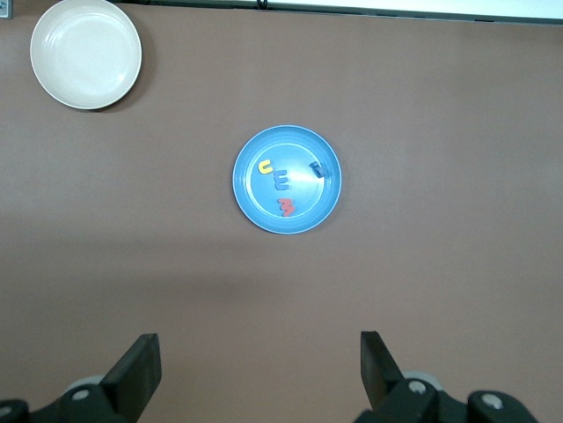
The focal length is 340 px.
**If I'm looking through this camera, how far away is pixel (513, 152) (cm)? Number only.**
63.9

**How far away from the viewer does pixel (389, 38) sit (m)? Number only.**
0.631

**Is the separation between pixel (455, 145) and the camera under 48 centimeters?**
no

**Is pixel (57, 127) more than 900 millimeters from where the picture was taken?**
no

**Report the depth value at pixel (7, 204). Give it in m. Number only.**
0.638

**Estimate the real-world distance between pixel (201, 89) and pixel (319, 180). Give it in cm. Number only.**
27.8

